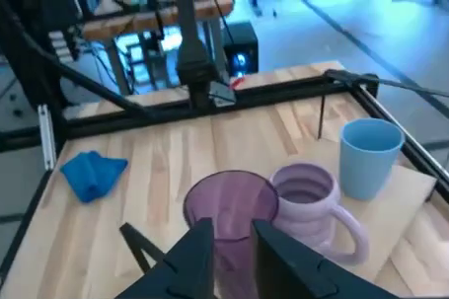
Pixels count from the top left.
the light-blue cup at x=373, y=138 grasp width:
7 cm
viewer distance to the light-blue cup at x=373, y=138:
46 cm
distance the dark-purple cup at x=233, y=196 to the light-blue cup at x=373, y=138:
27 cm
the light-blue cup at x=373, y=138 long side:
12 cm
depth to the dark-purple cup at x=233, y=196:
33 cm
